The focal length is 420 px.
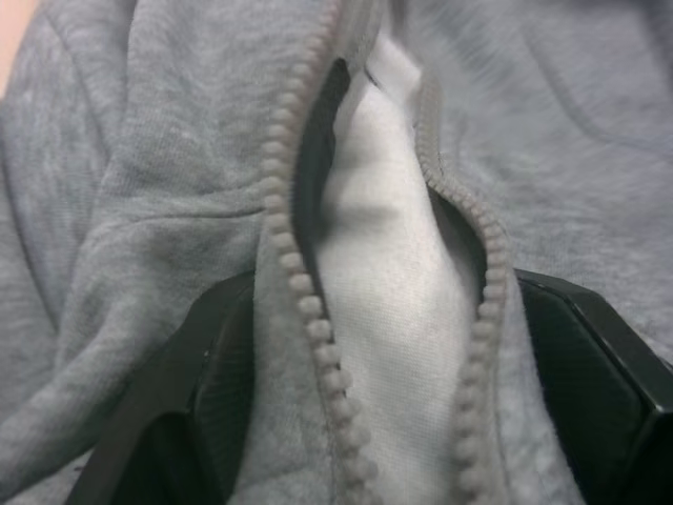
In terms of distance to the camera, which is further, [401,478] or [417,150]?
[417,150]

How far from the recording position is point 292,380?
0.07 m

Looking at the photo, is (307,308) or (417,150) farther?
(417,150)

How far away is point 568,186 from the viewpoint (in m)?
0.12

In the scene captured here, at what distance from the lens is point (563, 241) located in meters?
0.10

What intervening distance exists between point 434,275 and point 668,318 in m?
0.06

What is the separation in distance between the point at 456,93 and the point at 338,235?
0.07 meters

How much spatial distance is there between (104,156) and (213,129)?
0.085 ft

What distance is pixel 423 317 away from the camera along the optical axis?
0.07 m

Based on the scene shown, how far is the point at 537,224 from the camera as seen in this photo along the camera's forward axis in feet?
0.34

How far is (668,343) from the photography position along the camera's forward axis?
88 mm

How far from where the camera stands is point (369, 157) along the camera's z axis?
0.09 m

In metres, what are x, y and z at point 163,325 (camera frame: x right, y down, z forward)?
(-0.032, 0.013, 0.077)

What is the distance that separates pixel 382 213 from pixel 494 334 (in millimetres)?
32

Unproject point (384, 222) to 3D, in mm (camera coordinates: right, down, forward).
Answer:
(10, -6, 84)

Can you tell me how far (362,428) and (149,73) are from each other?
0.09 m

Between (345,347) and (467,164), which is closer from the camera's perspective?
(345,347)

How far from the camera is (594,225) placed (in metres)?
0.11

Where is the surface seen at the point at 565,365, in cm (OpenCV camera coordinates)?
(3.9, 1.9, 7.0)

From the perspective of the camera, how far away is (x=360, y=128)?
3.65 inches

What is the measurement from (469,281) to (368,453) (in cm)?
3.7
